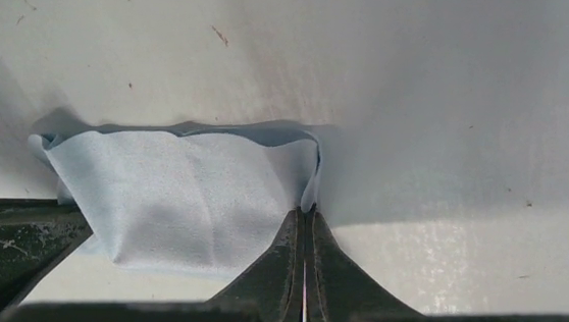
The 3D distance between the point at (169, 9) and the point at (75, 96) comes to 5.3 cm.
The 3D distance between the point at (383, 142) and the point at (217, 27) comes to 5.7 cm.
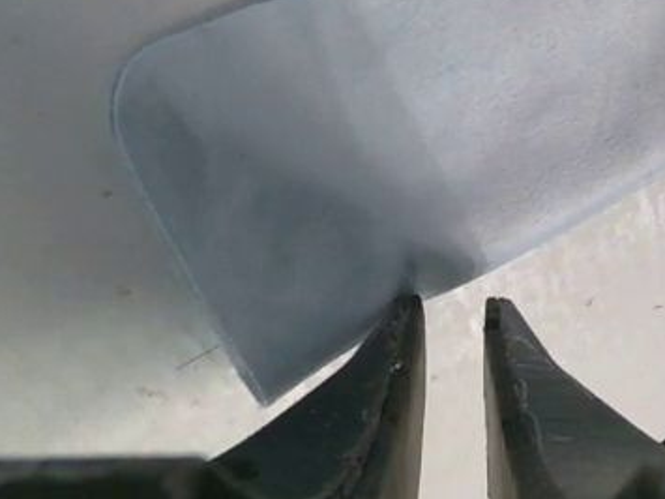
The 3D distance between the point at (130, 259) and the point at (120, 316) comes to 1.0 cm.
The 3D distance between the point at (175, 393) and the point at (566, 128) comes to 8.3 cm.
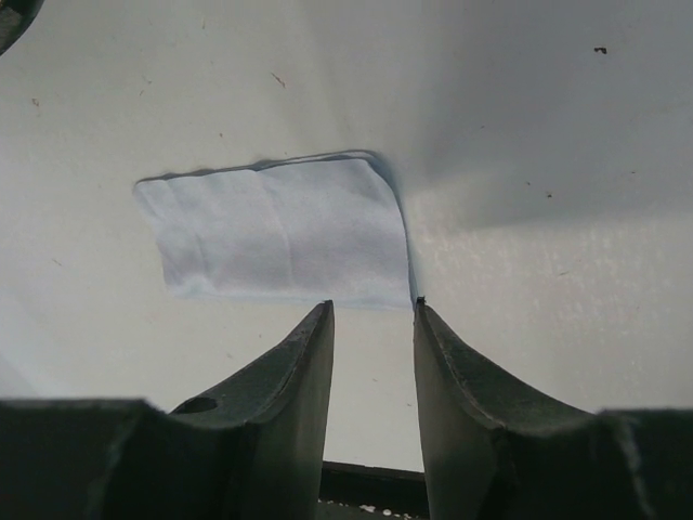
The 3D distance between the point at (423, 153) and the point at (492, 271) comes to 4.9 cm.
The 3D distance between the point at (152, 96) and the point at (64, 76) comes to 5.1 cm.
